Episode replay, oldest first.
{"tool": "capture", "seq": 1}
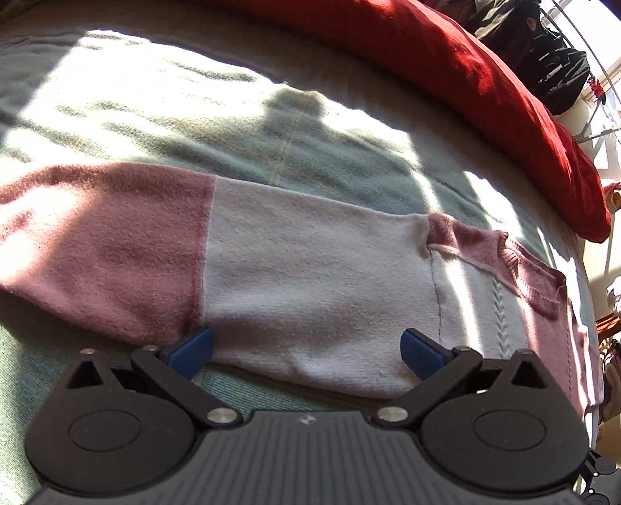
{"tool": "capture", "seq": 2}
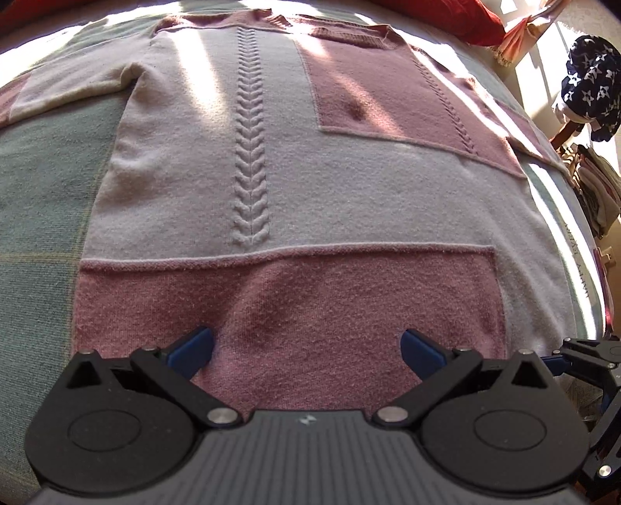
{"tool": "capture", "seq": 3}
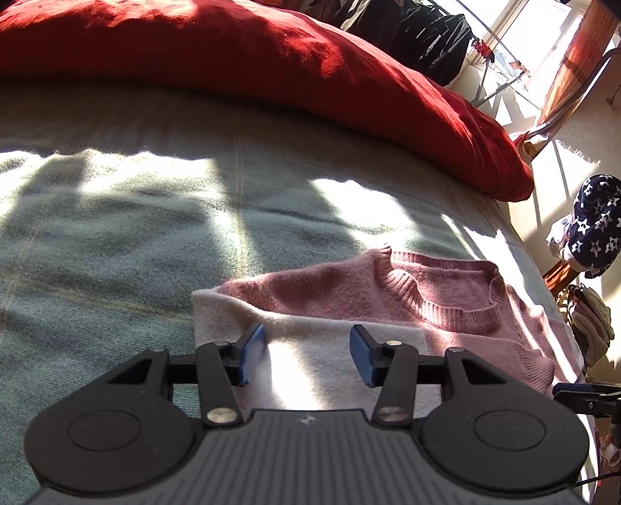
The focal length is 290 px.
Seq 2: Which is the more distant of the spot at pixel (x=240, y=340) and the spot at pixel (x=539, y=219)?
Probably the spot at pixel (x=539, y=219).
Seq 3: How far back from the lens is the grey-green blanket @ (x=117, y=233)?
It's about 16.5 cm away.
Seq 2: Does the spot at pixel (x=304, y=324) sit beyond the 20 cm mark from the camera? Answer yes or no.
no
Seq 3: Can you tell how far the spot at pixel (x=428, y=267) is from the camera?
It's roughly 27.2 cm from the lens.
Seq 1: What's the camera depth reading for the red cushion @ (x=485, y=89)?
Close to 37.2 cm.
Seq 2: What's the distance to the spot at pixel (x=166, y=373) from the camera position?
I'd say 7.6 cm.
